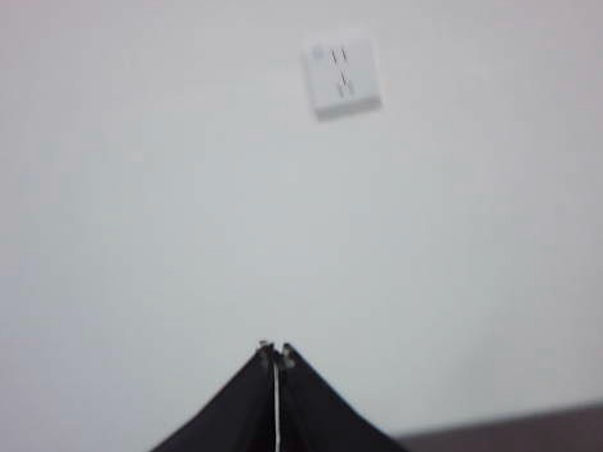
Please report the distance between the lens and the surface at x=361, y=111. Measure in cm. approximately 74.4cm
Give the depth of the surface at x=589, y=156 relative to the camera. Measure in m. approximately 0.755m
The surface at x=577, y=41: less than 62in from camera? yes
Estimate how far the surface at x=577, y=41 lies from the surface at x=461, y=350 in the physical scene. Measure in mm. approximately 412mm
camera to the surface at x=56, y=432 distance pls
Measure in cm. approximately 77.9cm
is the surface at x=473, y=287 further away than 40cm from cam yes
